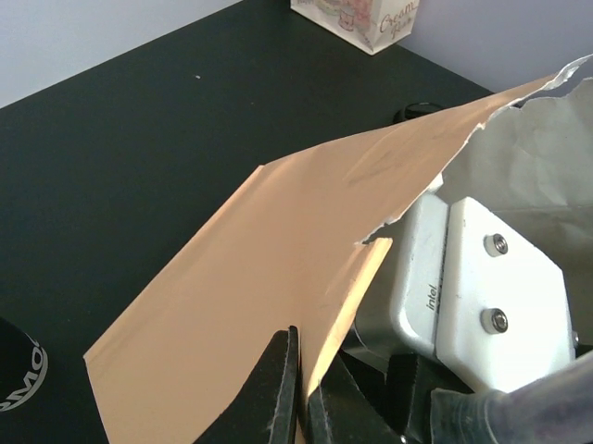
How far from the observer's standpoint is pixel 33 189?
44.9 centimetres

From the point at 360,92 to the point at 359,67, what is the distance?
2.65 inches

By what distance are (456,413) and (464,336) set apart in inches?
0.57

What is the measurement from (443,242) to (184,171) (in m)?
0.430

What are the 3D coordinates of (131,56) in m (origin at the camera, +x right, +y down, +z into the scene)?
(-0.279, -0.282, 0.604)

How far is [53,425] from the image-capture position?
0.310 meters

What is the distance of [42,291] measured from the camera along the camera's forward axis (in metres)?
0.376

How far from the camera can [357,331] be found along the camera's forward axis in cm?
8.4

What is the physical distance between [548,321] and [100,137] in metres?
0.551

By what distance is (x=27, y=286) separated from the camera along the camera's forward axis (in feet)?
1.243

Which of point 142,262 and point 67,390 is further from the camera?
point 142,262

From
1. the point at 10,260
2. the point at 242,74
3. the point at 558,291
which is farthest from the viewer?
the point at 242,74

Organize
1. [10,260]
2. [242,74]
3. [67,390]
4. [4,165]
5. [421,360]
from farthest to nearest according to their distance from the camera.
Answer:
[242,74]
[4,165]
[10,260]
[67,390]
[421,360]

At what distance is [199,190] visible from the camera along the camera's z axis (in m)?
0.452

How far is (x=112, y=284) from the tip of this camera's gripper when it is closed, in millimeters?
348

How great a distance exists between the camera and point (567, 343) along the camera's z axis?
85mm

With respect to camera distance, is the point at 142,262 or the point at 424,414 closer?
the point at 424,414

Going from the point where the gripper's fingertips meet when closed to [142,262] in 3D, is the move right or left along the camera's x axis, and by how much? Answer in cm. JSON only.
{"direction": "left", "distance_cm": 17.0}

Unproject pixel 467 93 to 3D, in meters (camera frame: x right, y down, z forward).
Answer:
(0.266, -0.205, 0.565)

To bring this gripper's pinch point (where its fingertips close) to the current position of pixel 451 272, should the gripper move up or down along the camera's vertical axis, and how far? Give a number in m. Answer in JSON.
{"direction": "up", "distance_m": 0.023}

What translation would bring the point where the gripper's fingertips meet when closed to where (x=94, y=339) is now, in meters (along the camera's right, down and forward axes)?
(-0.199, 0.079, 0.256)

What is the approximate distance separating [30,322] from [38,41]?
40.7 cm

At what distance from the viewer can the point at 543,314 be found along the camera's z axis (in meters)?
0.084

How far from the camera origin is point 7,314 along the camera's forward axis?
36.3 cm

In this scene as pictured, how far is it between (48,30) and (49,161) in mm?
202

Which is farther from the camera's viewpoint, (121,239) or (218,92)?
(218,92)

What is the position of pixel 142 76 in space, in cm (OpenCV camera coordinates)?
(-24.7, -23.7, 57.5)
